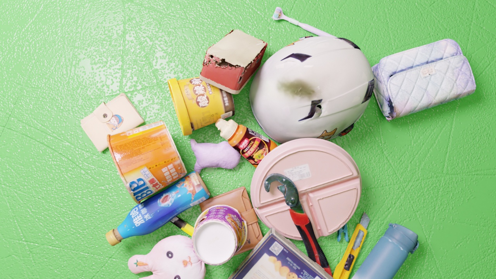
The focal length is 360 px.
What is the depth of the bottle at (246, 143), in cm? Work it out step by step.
Opposite edges: (219, 118), (264, 156)
Real size ~ 12.0 cm
Size in pixels = sqrt((264 - 219)**2 + (156 - 118)**2) = 59 px
Distance from the camera = focal length * real size / size in pixels = 360 * 12.0 / 59 = 73.2 cm
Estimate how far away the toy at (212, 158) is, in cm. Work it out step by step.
Opposite edges: (194, 155), (240, 155)
Real size ~ 9.8 cm
Size in pixels = 240 - 194 = 46 px
Distance from the camera = focal length * real size / size in pixels = 360 * 9.8 / 46 = 76.7 cm
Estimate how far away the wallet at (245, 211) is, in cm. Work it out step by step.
Opposite edges: (221, 194), (244, 252)
Real size ~ 13.2 cm
Size in pixels = sqrt((244 - 221)**2 + (252 - 194)**2) = 62 px
Distance from the camera = focal length * real size / size in pixels = 360 * 13.2 / 62 = 76.6 cm
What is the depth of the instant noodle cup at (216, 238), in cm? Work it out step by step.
Opposite edges: (218, 204), (218, 265)
Real size ~ 11.7 cm
Size in pixels = 265 - 204 = 61 px
Distance from the camera = focal length * real size / size in pixels = 360 * 11.7 / 61 = 69.0 cm
